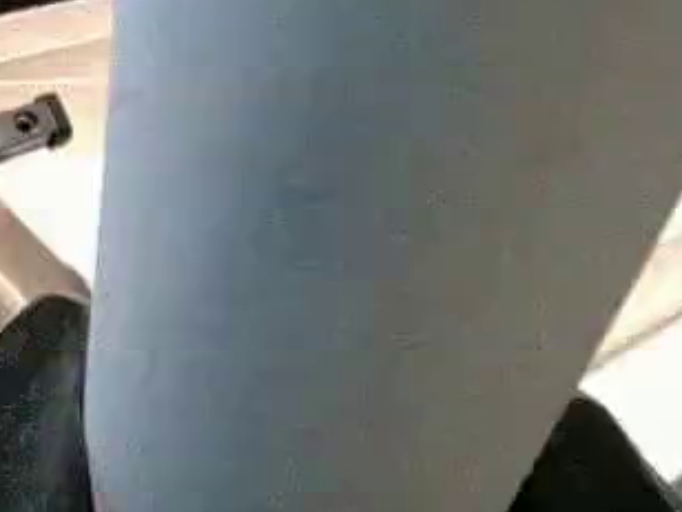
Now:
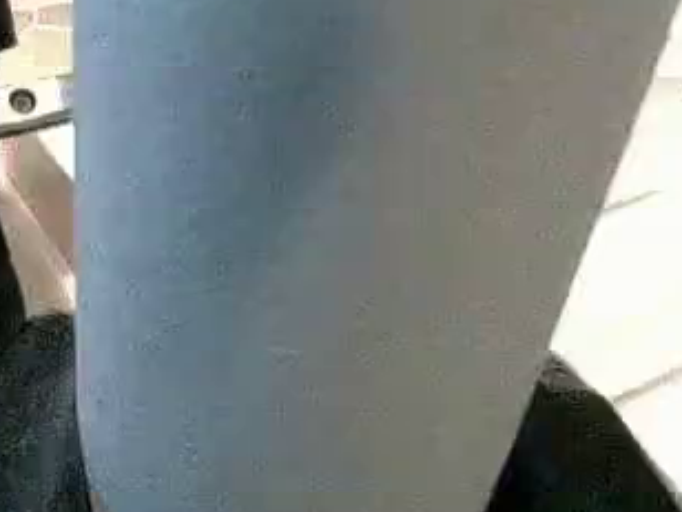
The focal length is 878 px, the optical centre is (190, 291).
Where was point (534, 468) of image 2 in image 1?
on the gripper
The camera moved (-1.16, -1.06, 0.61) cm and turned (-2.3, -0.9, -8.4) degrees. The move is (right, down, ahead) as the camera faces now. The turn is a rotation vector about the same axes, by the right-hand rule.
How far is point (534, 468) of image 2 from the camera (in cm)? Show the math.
In image 1: it moves with the camera, so can't triangulate
Depth ~ 7.0 cm
